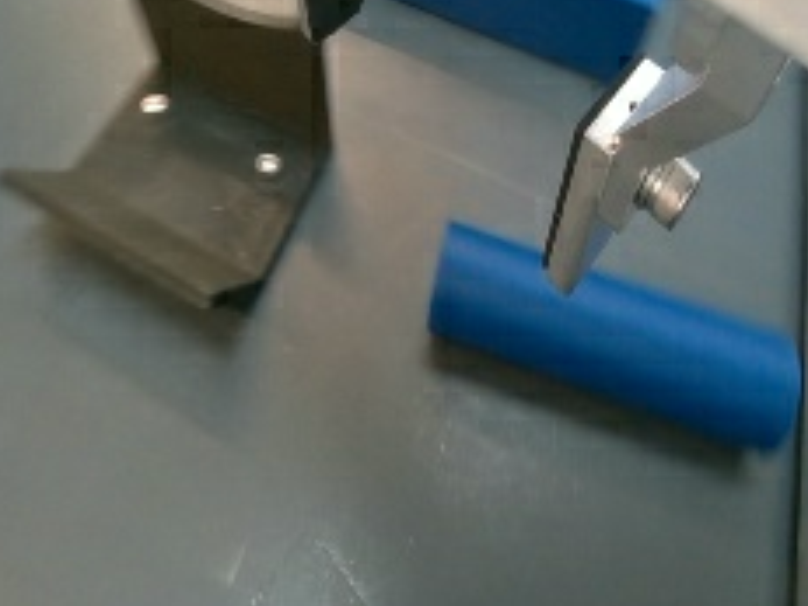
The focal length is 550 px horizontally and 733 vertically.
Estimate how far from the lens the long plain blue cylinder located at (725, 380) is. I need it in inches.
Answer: Roughly 8.6 in.
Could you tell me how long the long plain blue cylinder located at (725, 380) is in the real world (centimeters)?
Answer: Roughly 14.9 cm.
